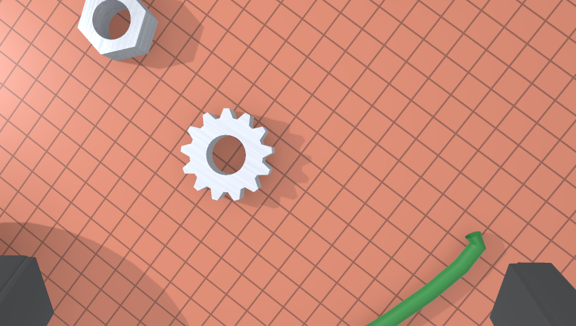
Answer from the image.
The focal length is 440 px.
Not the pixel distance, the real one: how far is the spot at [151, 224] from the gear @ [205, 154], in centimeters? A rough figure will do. I'd say 4 cm.
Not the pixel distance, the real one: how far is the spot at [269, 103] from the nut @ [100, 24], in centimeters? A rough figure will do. I'd say 8 cm.
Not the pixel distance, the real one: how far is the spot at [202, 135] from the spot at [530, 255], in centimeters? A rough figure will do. I'd say 14 cm.
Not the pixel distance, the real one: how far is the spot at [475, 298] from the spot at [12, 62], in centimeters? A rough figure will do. I'd say 23 cm.
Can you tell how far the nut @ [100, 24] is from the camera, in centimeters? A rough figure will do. That's 18 cm.
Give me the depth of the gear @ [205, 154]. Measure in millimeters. 180 mm from the camera.
